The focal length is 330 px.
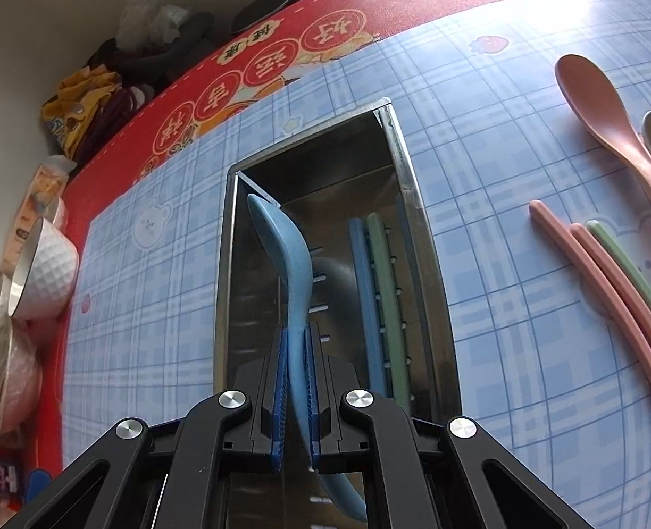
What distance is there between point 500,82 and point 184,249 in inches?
9.84

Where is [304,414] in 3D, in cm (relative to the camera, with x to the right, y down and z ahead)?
(-0.7, 5.4, 10.9)

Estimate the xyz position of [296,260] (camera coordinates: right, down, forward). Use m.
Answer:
(-0.010, -0.001, 0.116)

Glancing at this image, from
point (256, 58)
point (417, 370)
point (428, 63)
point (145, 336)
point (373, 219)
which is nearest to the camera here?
point (417, 370)

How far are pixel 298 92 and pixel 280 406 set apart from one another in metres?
0.240

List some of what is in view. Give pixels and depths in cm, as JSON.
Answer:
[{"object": "blue spoon", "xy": [284, 255], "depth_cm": 11.5}]

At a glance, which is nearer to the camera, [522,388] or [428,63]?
[522,388]

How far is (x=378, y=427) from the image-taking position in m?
0.068

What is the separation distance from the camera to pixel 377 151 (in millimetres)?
161

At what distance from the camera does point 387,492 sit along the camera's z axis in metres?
0.050

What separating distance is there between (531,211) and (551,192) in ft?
0.058

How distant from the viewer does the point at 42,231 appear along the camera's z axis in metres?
0.291

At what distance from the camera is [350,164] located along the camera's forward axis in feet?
0.554

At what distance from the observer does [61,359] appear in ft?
0.974

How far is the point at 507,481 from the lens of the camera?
0.052m

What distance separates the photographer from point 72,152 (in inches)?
22.36

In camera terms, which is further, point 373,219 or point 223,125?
point 223,125

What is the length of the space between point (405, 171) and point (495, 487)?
4.26 inches
